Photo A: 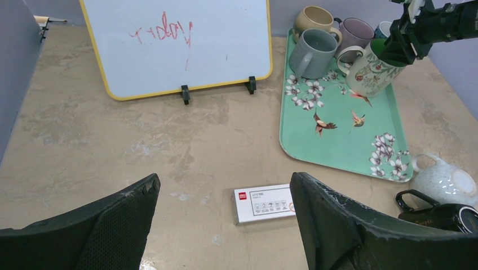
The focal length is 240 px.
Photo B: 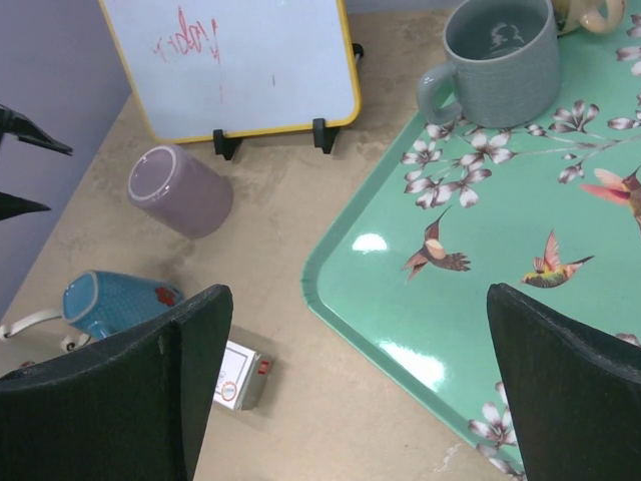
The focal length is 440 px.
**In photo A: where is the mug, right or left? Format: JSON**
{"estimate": "right"}

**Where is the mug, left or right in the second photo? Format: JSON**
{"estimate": "left"}

